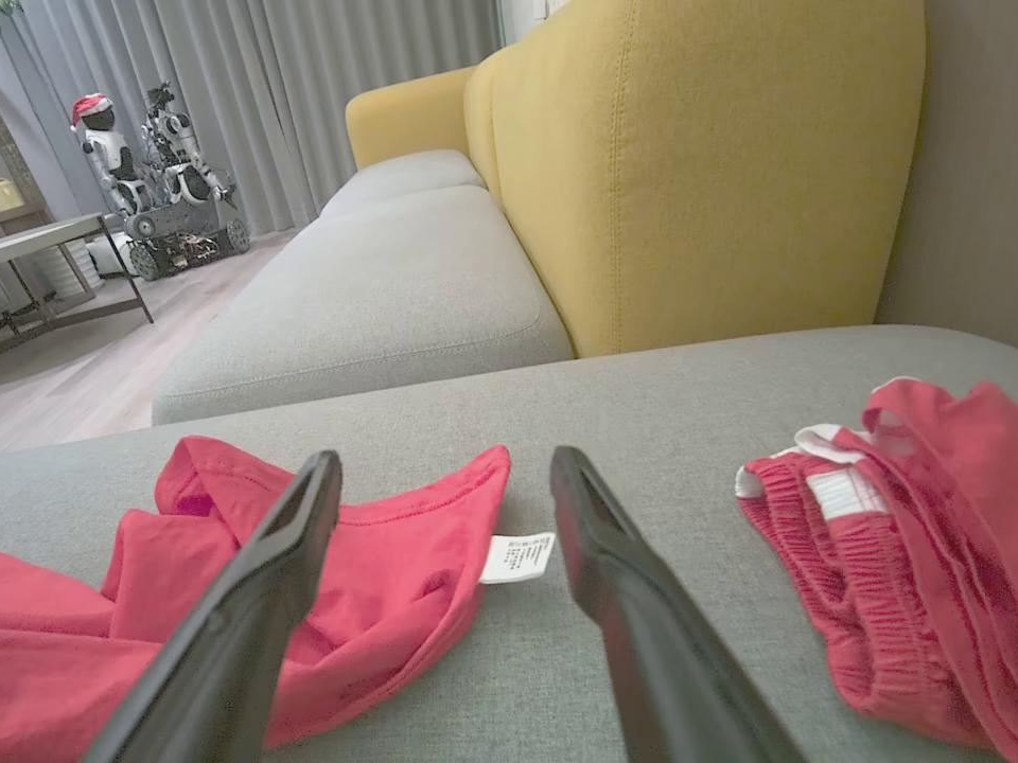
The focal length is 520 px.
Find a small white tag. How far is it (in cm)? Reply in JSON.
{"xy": [520, 552], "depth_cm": 24.2}
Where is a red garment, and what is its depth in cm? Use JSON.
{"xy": [25, 663], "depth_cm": 19.4}
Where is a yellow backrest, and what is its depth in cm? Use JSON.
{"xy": [689, 136], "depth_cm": 45.2}
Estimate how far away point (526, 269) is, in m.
0.796
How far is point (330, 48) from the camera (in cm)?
313.2
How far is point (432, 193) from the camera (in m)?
1.405
